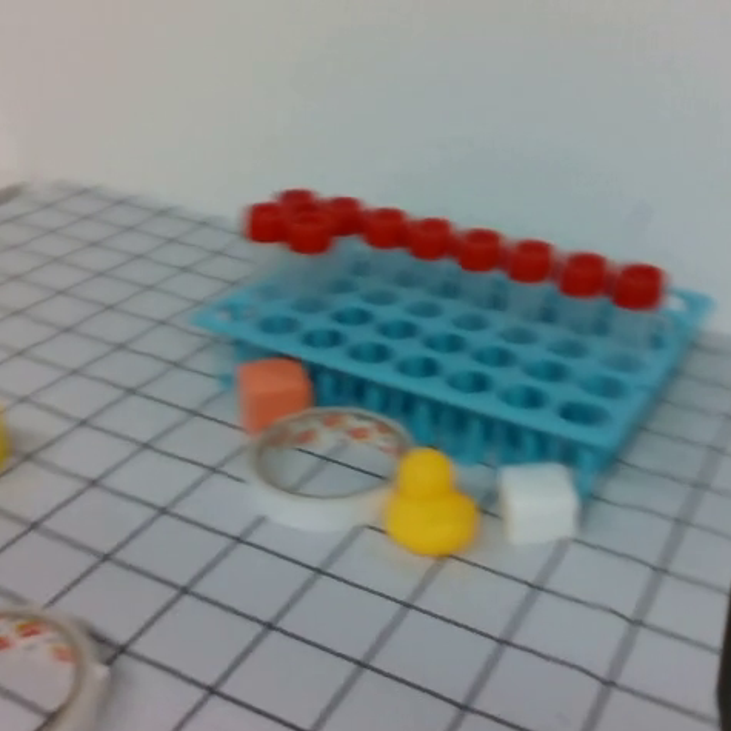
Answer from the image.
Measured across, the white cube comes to 36 millimetres.
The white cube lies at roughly 434 millimetres from the camera.
